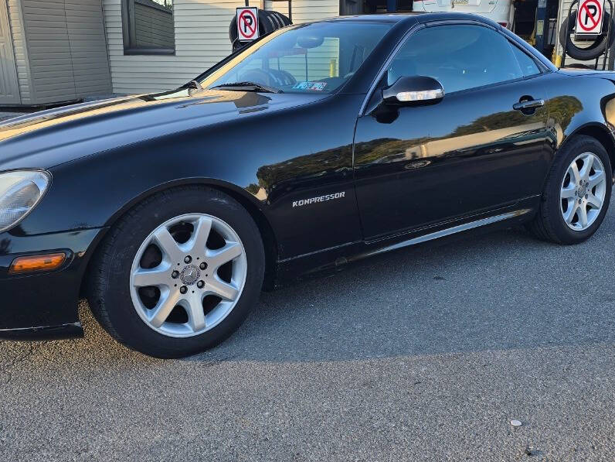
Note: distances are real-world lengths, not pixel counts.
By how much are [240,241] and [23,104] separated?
11.5 metres

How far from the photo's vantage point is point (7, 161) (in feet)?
9.04

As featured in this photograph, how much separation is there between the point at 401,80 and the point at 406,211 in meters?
0.66

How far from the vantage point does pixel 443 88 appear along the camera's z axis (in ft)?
11.7

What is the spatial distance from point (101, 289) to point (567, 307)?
7.39ft

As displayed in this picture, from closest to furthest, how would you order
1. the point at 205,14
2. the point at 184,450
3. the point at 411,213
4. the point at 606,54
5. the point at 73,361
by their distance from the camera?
the point at 184,450, the point at 73,361, the point at 411,213, the point at 606,54, the point at 205,14

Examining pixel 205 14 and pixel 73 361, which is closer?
pixel 73 361

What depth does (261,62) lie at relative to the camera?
13.0ft

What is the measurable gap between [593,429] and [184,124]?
202cm

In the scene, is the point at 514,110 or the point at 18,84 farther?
the point at 18,84

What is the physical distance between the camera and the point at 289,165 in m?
3.03

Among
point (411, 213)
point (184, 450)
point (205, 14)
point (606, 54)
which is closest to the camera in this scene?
point (184, 450)

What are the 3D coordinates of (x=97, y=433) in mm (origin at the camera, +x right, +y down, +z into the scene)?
(-727, 702, 2377)

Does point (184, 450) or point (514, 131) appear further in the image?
point (514, 131)

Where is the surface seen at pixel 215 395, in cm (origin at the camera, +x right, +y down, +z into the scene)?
(-35, 63, 261)

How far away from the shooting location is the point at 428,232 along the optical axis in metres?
3.62

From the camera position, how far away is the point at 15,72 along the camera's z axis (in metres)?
12.6

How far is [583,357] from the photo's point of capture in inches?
112

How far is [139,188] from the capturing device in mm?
2671

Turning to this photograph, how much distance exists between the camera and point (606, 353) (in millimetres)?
2889

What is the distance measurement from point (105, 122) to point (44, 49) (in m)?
11.0

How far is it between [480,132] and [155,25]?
41.0 ft

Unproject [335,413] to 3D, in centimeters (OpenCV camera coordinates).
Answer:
(10, 66, 247)
